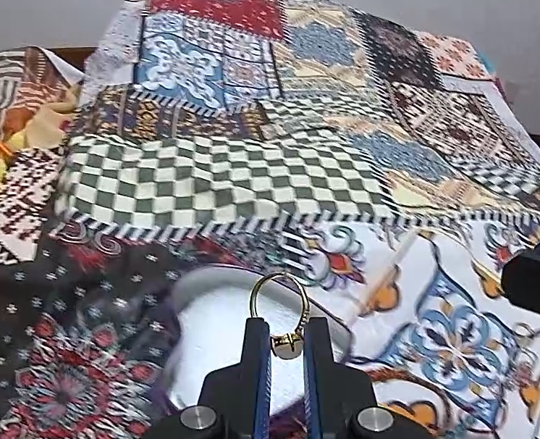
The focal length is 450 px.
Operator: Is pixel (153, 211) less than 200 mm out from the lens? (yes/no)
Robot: no
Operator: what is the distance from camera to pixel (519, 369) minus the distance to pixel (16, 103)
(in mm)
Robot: -551 mm.
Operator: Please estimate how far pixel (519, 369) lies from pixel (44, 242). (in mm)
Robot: Looks like 332 mm.
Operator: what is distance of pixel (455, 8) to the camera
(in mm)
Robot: Looks like 1438 mm.
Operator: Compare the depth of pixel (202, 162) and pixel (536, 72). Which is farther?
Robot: It's pixel (536, 72).
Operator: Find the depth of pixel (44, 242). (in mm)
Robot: I'd estimate 274 mm.
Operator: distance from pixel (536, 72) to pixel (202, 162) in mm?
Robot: About 1855 mm apart.
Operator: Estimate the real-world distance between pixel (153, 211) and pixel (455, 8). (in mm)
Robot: Close to 1579 mm.
